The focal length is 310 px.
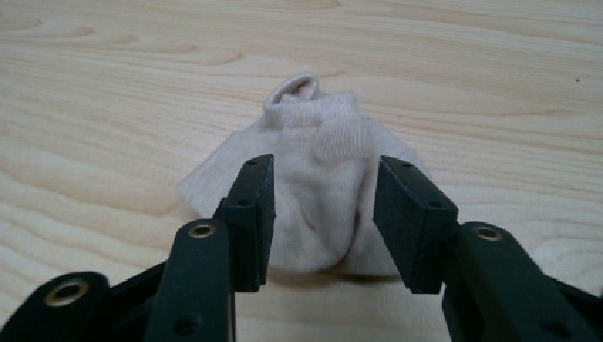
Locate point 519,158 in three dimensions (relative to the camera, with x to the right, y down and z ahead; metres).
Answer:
(0.100, -0.005, 0.141)

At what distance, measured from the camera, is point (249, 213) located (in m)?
0.072

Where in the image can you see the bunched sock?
(313, 178)

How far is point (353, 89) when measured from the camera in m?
0.170

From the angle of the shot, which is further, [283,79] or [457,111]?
[283,79]

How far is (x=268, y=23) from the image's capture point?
0.671ft

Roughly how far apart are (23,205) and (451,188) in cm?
20.6

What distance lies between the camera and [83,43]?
0.212m

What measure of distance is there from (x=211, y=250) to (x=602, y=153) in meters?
0.173

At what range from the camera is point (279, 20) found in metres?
0.204

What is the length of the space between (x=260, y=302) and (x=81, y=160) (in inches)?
4.86

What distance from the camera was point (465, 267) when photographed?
0.063 meters

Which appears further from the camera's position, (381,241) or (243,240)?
(381,241)

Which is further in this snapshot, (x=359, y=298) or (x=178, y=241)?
(x=359, y=298)

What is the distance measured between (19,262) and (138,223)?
5.5cm

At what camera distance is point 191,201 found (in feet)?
0.420

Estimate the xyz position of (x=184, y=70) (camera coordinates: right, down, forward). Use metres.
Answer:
(-0.072, -0.061, 0.190)

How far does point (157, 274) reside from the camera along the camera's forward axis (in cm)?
6.7
